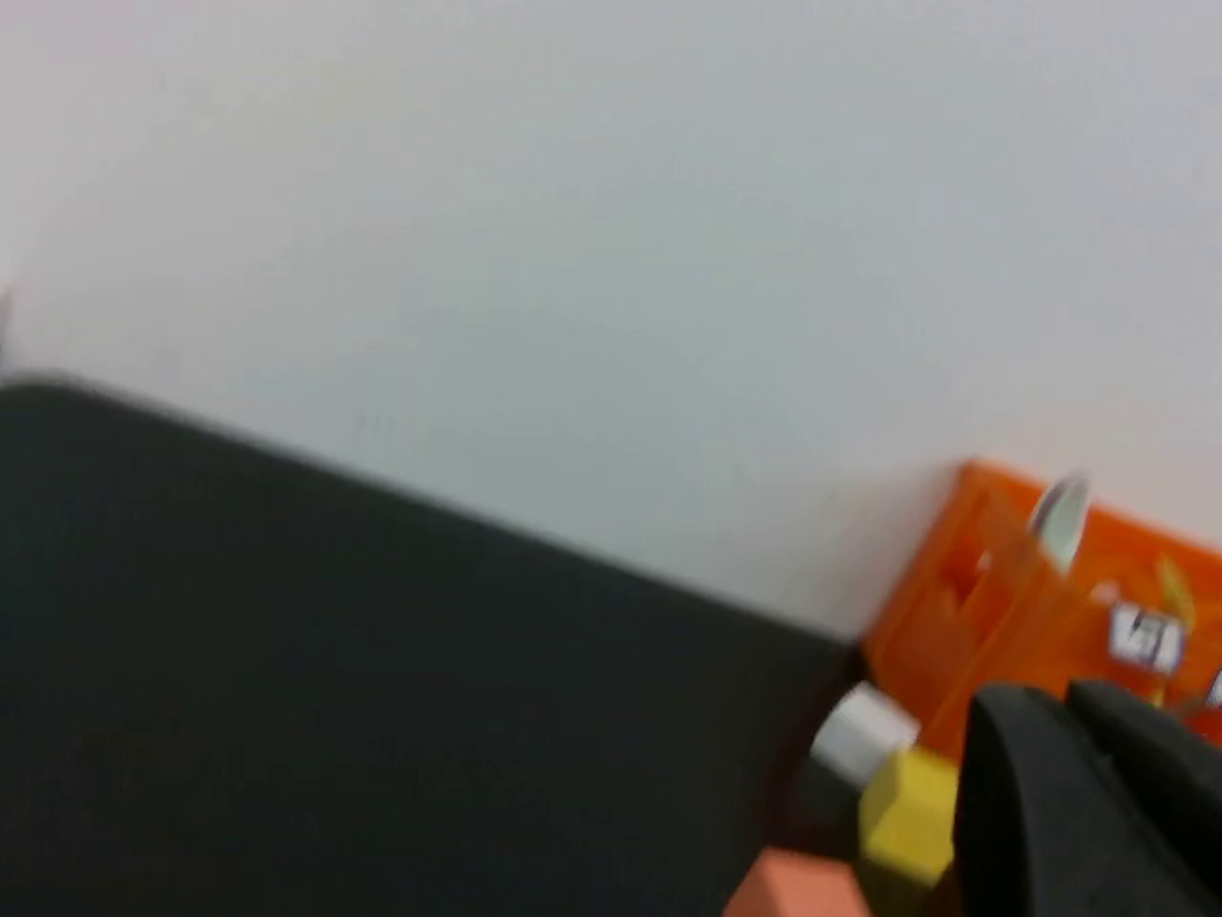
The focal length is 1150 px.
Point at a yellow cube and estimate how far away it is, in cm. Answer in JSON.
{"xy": [905, 812], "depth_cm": 49.3}
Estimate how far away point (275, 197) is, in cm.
56.3
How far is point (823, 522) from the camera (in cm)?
64.1
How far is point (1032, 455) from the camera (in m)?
0.62
